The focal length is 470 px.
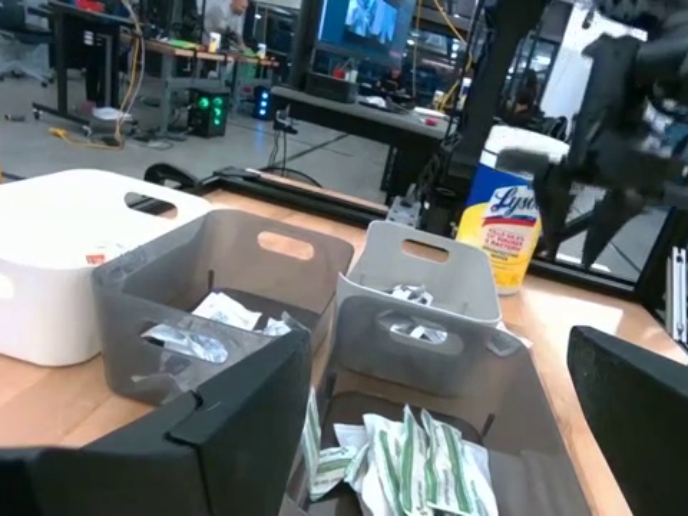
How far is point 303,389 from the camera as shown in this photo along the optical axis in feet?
0.326

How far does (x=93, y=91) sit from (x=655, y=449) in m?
4.713

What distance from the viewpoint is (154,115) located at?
407.0 centimetres

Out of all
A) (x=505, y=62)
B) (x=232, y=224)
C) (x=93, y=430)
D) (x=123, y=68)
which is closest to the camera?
(x=93, y=430)

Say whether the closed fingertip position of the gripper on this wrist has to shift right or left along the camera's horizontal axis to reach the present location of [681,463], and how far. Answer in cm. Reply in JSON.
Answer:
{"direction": "right", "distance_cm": 2.9}

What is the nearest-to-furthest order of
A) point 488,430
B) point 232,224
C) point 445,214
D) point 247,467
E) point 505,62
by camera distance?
point 247,467 → point 488,430 → point 232,224 → point 505,62 → point 445,214

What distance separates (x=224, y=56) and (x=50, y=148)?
146.8 cm

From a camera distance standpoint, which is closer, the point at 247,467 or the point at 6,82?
the point at 247,467

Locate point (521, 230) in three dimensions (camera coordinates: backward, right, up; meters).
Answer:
(-0.583, 0.230, 0.036)

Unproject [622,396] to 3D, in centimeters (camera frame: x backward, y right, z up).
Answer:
(-7.9, 5.1, -2.5)

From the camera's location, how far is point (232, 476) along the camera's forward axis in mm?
69

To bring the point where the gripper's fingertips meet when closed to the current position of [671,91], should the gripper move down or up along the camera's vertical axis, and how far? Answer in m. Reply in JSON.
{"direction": "up", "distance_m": 0.148}

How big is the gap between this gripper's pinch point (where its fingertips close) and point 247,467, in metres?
0.052

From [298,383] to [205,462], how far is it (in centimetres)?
3.5

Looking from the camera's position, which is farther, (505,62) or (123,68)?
(123,68)

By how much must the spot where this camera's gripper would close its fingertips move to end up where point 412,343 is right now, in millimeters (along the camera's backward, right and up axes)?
(-259, 33, -48)

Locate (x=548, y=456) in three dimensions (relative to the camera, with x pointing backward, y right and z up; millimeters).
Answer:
(-298, 138, -134)

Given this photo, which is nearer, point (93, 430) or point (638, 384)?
point (638, 384)

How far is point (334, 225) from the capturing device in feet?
2.469

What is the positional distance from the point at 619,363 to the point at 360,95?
152.1cm

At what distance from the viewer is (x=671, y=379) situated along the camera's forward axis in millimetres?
70

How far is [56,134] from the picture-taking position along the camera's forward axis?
11.463 feet

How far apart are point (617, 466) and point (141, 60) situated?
4.453 metres

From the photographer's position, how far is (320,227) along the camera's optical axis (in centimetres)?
72.9

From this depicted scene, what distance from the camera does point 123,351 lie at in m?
0.320

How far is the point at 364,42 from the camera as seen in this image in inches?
52.55

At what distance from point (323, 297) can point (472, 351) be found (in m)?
0.185
